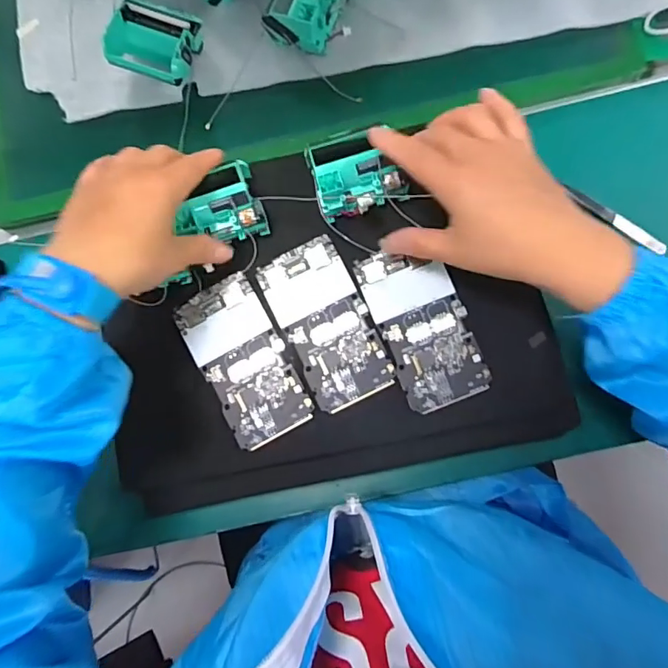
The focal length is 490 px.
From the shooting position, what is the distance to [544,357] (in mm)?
373

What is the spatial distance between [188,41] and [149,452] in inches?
13.85

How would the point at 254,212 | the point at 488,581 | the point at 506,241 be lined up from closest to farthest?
1. the point at 488,581
2. the point at 506,241
3. the point at 254,212

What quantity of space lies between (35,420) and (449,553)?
0.232 m

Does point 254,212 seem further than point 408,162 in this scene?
Yes

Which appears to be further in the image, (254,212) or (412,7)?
(412,7)

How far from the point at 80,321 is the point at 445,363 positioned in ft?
0.822

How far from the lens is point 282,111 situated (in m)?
0.447

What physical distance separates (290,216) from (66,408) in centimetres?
21.7

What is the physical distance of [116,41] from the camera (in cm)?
42.5

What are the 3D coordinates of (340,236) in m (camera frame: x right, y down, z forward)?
(0.005, -0.078, 0.393)

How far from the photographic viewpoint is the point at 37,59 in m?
0.470

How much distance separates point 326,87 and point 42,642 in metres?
0.459

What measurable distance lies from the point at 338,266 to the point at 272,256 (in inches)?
2.16

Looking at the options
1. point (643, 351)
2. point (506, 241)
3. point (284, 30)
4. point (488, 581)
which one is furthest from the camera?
point (284, 30)

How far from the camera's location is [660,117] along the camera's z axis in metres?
0.498

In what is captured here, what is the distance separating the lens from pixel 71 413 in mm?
271

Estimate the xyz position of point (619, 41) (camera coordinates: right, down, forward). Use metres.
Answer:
(0.247, -0.253, 0.424)

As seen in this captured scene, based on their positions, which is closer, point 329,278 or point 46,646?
point 46,646

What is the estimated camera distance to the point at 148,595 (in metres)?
1.083

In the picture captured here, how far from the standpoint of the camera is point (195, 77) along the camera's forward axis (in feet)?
1.485

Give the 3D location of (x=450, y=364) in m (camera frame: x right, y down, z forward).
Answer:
(0.089, 0.023, 0.375)

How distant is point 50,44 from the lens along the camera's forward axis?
1.543 feet
